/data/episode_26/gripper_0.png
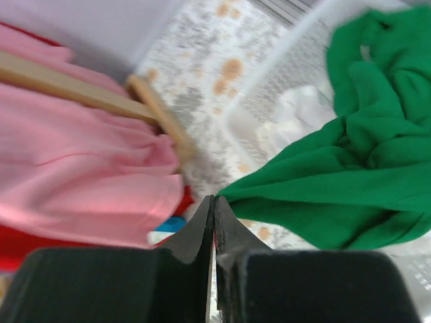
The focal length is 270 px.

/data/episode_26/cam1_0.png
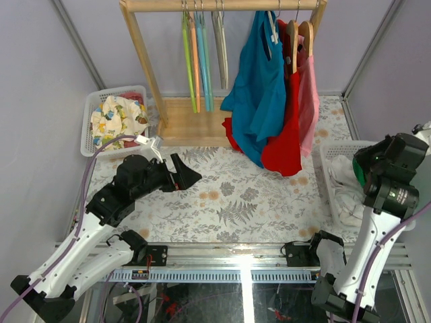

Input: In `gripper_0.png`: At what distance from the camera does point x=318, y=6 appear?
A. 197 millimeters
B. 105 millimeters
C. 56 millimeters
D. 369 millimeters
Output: D
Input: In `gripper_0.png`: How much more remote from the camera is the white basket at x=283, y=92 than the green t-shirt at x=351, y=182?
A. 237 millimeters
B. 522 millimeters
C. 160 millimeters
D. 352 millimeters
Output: A
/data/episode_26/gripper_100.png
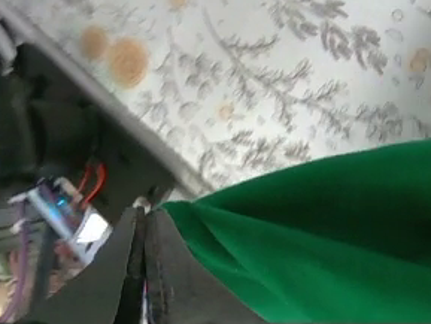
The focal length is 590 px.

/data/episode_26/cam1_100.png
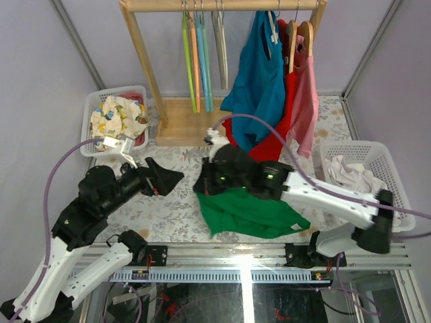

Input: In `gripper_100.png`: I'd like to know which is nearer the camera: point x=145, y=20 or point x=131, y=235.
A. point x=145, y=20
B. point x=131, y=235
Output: B
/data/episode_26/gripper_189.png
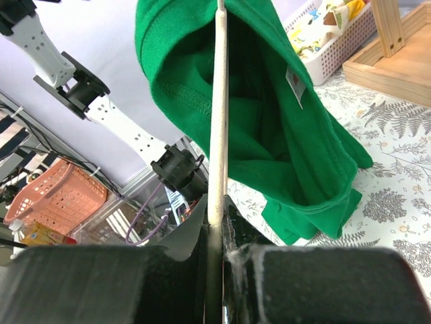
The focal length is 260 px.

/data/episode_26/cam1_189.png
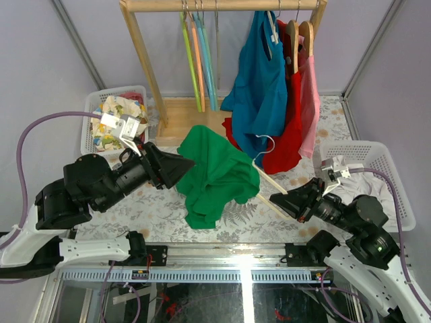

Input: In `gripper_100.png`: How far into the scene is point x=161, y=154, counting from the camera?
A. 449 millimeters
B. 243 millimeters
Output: A
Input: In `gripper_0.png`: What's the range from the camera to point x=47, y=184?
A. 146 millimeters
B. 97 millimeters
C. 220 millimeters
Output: C
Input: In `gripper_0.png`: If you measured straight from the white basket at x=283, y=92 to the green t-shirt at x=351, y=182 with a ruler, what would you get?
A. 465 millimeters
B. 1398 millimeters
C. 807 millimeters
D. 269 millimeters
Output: D
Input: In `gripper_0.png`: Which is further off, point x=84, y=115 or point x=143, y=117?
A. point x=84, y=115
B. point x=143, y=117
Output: B
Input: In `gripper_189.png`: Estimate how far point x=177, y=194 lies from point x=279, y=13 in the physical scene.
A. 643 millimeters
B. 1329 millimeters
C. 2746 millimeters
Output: A
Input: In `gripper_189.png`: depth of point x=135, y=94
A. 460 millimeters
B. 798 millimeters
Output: B
